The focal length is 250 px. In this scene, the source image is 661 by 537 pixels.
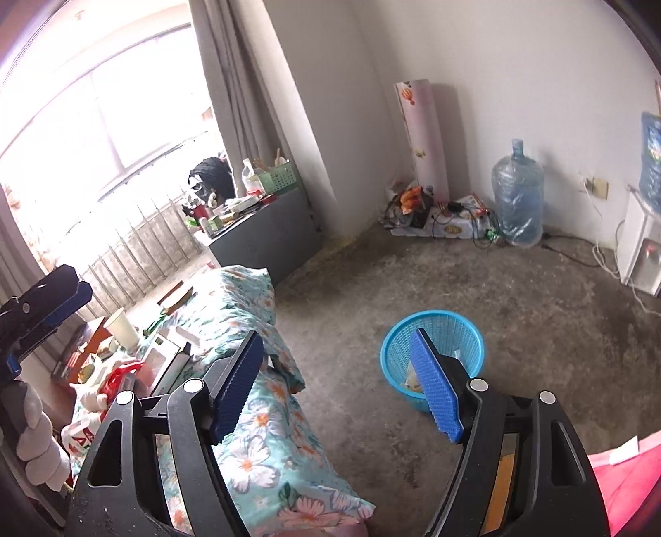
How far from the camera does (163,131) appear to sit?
1.553 meters

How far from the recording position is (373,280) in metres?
1.101

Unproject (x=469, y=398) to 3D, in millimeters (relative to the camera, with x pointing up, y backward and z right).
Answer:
(-39, -64, 40)

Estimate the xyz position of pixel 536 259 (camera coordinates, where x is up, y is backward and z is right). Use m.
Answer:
(0.058, -0.865, 0.860)

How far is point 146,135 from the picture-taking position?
1.465m

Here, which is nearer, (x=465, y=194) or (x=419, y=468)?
(x=419, y=468)

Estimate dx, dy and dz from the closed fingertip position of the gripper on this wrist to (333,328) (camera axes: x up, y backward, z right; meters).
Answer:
(-0.176, -0.826, -0.024)

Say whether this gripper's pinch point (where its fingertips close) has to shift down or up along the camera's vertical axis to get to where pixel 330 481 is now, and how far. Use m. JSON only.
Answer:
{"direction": "down", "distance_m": 0.204}

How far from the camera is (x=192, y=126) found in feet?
5.585

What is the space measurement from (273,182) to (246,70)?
705 mm

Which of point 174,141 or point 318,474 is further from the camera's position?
point 174,141

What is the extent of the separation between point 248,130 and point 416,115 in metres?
0.886

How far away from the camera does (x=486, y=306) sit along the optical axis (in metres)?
0.797

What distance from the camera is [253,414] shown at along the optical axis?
25.4 cm

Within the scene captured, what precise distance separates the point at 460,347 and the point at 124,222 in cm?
248.3

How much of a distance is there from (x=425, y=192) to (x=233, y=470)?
1286 millimetres

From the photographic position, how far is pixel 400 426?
590 mm

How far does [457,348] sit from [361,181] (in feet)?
3.380

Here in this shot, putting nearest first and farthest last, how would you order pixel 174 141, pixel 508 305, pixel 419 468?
pixel 419 468
pixel 508 305
pixel 174 141

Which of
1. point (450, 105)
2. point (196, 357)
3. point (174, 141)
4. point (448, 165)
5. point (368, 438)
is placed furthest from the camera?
point (174, 141)

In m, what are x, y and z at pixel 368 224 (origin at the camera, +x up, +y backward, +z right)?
(0.280, -1.471, 0.174)

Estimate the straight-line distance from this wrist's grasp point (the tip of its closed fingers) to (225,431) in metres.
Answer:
0.079

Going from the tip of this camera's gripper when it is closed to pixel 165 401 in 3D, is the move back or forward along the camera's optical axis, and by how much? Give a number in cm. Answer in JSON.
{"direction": "back", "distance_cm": 6.8}

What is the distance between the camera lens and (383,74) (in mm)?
1133

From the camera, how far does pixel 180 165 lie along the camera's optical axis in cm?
176.7

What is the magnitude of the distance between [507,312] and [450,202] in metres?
0.678

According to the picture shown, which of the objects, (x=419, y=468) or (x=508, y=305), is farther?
(x=508, y=305)
